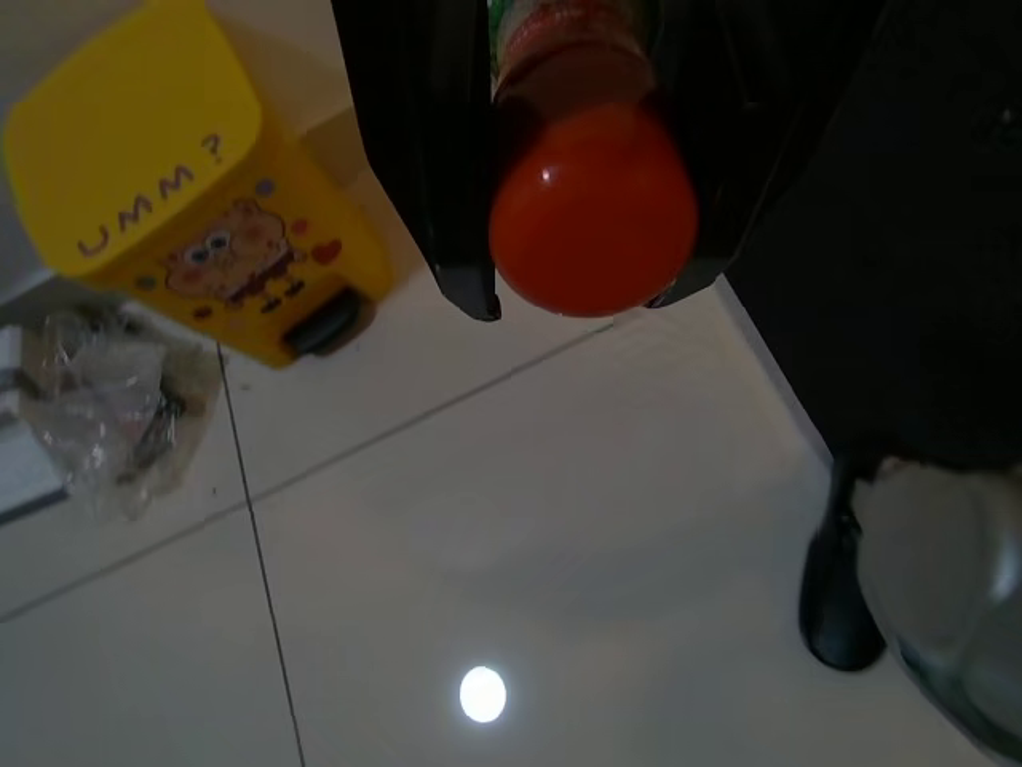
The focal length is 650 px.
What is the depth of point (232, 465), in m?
0.665
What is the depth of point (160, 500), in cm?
66.5
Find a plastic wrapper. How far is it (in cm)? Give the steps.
Position in the image: (122, 408)
Opposite edges: (40, 392), (195, 446)
Size in pixels = sqrt((195 - 40)^2 + (446 - 392)^2) = 164 px
True size ≈ 15.8 cm
Distance from the camera = focal length * true size / size in pixels = 650 * 15.8 / 164 = 62.6 cm
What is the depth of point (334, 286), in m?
0.624
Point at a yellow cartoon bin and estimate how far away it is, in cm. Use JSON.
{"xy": [165, 190], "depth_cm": 41.5}
